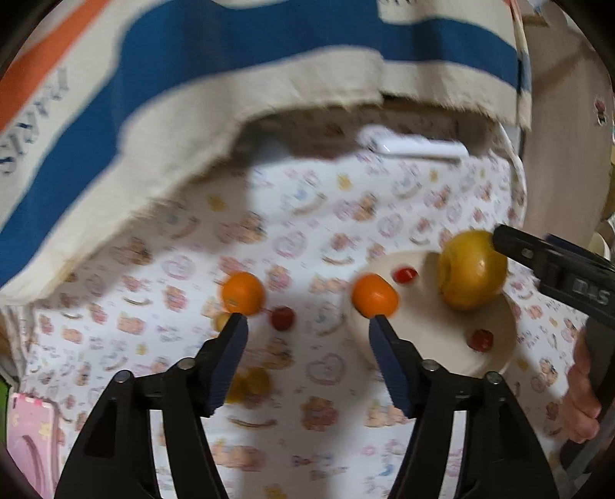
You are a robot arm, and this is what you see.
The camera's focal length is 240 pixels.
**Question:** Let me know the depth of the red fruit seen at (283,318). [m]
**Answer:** roughly 0.228 meters

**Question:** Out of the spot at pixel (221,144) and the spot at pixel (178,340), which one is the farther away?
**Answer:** the spot at pixel (178,340)

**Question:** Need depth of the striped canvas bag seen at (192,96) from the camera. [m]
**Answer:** roughly 0.091 meters

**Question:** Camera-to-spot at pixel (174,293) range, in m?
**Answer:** roughly 0.252 meters

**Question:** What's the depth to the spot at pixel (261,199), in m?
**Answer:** roughly 0.226 meters

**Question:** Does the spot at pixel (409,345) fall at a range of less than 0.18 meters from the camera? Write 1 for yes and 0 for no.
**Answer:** 1

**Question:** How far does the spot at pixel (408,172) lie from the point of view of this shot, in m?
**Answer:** roughly 0.253 meters

